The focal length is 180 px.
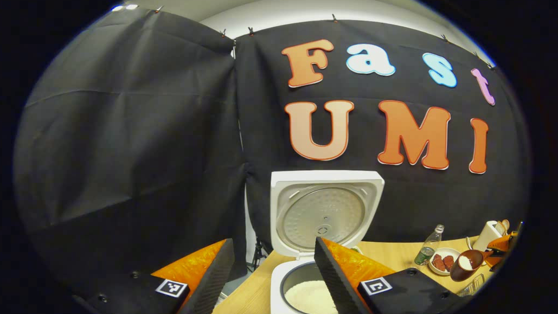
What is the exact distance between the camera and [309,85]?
792 mm

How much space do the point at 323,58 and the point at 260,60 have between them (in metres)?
0.417

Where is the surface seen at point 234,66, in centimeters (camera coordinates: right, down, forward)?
(-28.7, -70.1, 99.5)

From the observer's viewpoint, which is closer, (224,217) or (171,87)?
(171,87)

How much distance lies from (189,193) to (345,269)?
0.717 meters

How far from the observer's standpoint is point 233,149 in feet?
3.151

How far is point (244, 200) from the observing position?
3.449 ft

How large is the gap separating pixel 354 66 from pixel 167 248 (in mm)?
1221

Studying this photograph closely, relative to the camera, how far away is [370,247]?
57.7 cm

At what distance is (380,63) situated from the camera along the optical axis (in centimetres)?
59.0

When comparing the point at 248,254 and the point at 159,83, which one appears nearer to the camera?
the point at 159,83

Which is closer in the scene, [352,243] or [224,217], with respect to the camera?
[352,243]

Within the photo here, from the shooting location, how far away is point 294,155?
2.945 feet

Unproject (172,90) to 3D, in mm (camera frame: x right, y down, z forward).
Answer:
(-434, -329, 575)

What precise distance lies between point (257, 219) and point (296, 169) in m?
0.489

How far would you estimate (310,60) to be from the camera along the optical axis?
2.531ft

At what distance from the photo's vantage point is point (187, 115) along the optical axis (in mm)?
651

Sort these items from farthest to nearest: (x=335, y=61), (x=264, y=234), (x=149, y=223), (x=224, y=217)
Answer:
(x=264, y=234) → (x=224, y=217) → (x=335, y=61) → (x=149, y=223)

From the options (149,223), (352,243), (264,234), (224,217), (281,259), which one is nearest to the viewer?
(352,243)

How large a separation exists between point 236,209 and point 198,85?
2.660 ft

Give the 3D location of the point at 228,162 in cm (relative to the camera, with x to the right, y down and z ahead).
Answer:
(-27.6, 3.4, 91.0)

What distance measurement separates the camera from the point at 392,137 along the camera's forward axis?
0.614 metres

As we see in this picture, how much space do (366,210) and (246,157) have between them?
2.663 ft
